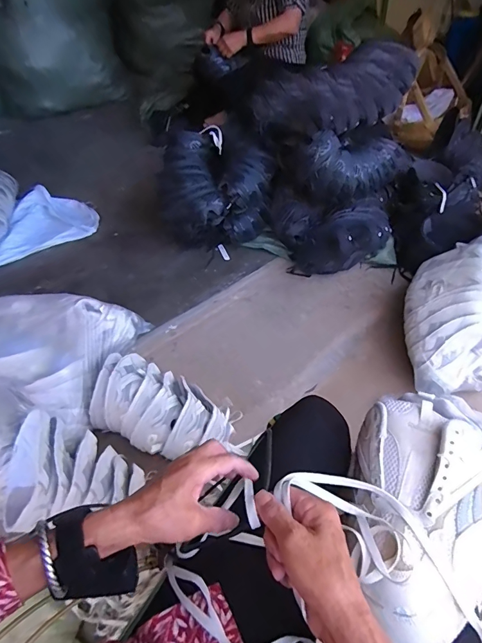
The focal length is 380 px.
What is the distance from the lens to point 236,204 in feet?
3.741

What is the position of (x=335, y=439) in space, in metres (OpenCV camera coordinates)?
(0.107, 0.133, 0.432)

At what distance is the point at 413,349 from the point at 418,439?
55.1cm

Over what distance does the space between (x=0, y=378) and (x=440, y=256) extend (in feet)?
3.486

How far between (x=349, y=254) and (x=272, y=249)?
0.265 m

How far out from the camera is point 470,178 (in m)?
1.340

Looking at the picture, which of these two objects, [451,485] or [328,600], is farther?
[451,485]

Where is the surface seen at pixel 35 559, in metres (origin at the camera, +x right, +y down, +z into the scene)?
(-0.154, 0.179, 0.288)

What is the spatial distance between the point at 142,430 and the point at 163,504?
1.540ft

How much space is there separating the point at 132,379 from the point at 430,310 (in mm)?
682

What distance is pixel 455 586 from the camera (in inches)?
12.72

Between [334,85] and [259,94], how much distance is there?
0.669 ft

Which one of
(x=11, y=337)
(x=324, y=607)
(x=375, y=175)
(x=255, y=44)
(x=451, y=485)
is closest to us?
(x=324, y=607)

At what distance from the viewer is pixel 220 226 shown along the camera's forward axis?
3.941 feet

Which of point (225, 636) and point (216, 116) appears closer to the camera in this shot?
point (225, 636)

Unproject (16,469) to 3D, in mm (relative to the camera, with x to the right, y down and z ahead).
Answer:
(-425, 279, 726)

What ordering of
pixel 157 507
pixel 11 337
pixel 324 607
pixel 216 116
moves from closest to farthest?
pixel 324 607 → pixel 157 507 → pixel 11 337 → pixel 216 116

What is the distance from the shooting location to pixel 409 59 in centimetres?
101.8

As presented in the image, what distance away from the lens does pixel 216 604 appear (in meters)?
0.341

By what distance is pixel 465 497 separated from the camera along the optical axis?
348 mm

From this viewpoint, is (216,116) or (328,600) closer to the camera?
(328,600)

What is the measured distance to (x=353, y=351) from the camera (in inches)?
39.43

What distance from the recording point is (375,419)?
0.401 m
